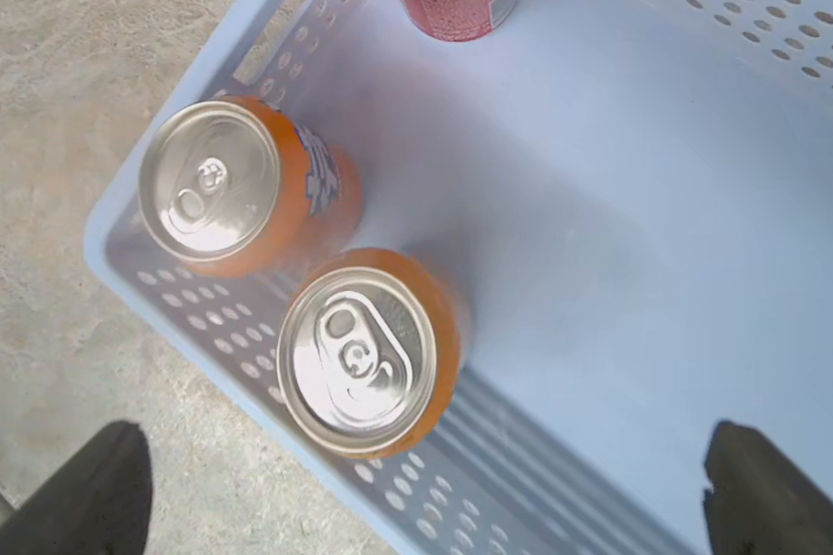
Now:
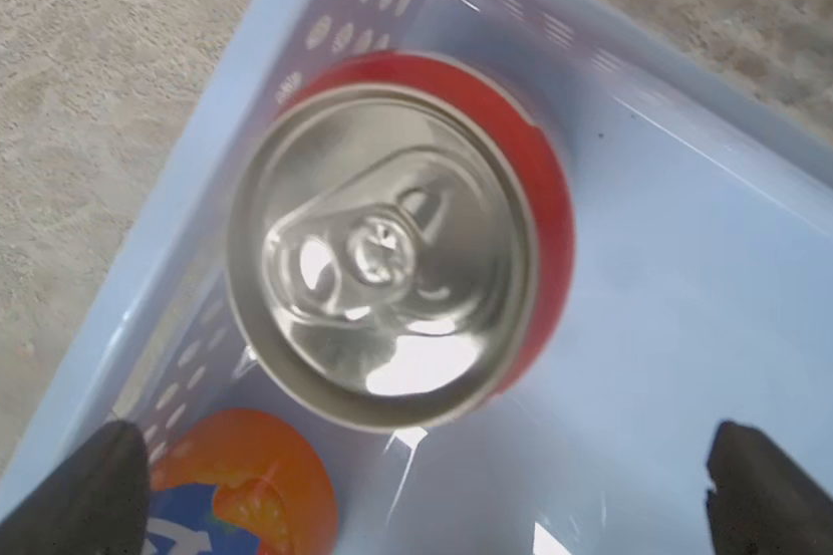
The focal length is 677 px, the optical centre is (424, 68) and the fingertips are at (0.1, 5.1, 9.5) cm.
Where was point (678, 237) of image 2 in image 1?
[583, 26]
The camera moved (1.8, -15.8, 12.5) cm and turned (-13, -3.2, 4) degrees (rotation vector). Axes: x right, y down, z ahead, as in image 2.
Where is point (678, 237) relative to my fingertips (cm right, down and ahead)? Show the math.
Same point in image 1: (583, 26)
Lens distortion: small
Corrected for the turn = (583, 26) rotated by (13, 3.2, -4) degrees = (622, -148)
Shift in y = -148 - 237 = -385 px
Pixels from centre = -148 - 68 = -216 px
Depth = (focal length * move down - pixels from centre * move ahead) / shift = (677 * (-15.8) - (-216) * 12.5) / (-385) = (-10696.6 - (-2700)) / (-385) = -7996.6 / (-385) = 20.8 cm
Right of the camera ≈ 7.8 cm
Down from the camera ≈ 4.8 cm
Offset = (right, down, depth) - fingertips = (7.8, 4.8, 20.8) - (0.1, 5.1, 9.5) = (7.7, -0.3, 11.3) cm
Would closing now pinch that exact spot? no
